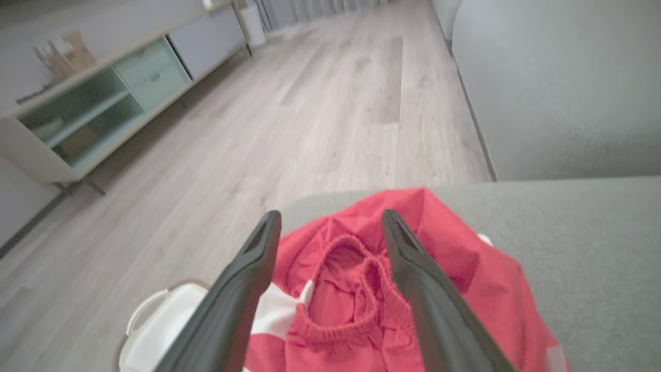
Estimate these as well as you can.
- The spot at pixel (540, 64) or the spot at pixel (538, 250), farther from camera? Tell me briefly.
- The spot at pixel (540, 64).
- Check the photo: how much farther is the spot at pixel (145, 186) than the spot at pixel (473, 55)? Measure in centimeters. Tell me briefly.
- 42.2cm.
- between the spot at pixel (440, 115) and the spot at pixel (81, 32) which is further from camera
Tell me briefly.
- The spot at pixel (81, 32), it's more distant.
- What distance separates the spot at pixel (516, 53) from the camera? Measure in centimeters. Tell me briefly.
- I'd estimate 59.6cm.
